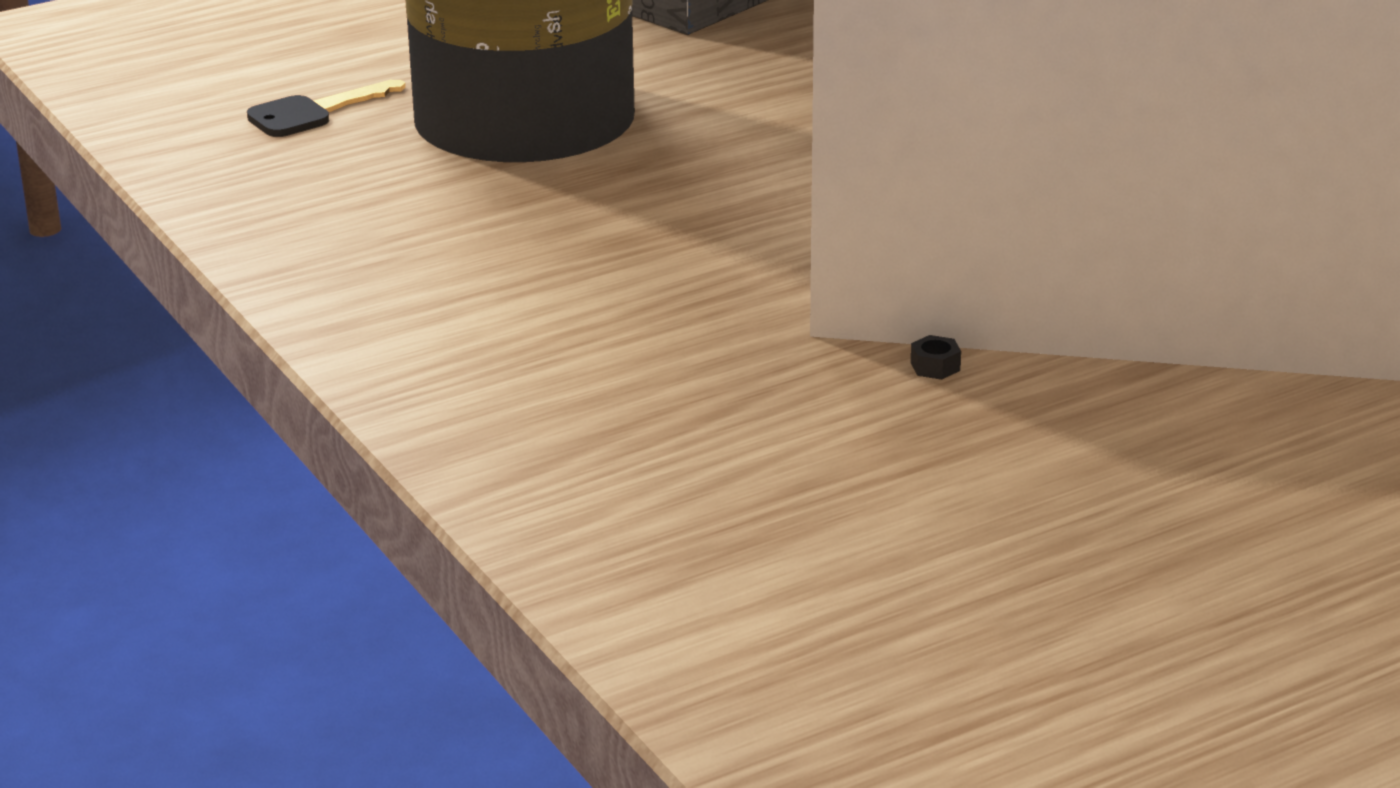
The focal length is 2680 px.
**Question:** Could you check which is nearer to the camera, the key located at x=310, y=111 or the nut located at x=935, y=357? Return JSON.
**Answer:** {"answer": "nut"}

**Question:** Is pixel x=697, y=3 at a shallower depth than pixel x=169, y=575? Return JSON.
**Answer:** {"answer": true}

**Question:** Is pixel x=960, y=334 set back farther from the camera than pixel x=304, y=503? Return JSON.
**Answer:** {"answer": false}

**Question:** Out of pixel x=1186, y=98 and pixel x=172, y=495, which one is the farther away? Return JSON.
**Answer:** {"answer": "pixel x=172, y=495"}

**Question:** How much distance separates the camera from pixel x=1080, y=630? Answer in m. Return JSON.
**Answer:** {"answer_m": 0.655}

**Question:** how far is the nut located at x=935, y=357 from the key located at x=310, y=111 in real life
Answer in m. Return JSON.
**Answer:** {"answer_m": 0.271}

